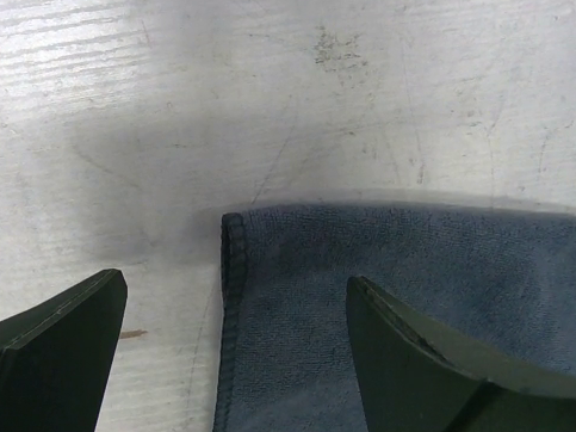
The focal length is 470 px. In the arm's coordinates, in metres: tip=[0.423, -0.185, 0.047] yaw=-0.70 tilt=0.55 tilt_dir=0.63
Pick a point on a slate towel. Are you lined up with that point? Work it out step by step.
Slate towel: pixel (536, 284)
Spot straight below the gripper: (227, 257)
Error right in the picture ≈ 0.132 m
Error up in the picture ≈ -0.022 m
Picture right, in the arm's axes = (cos(yaw), sin(yaw)) = (cos(-0.70), sin(-0.70)) = (0.765, -0.644)
Picture up, in the arm's axes = (-sin(yaw), cos(yaw)) = (0.644, 0.765)
Move = error right × picture right + error up × picture up = 0.132 × (0.765, -0.644) + (-0.022) × (0.644, 0.765) = (0.087, -0.102) m
Goal = tip + move = (0.423, -0.185) + (0.087, -0.102) = (0.510, -0.287) m
Distance to move = √(0.087² + (-0.102)²) = 0.134 m
Lined up (within 0.02 m)? 0.134 ≥ 0.02, so no
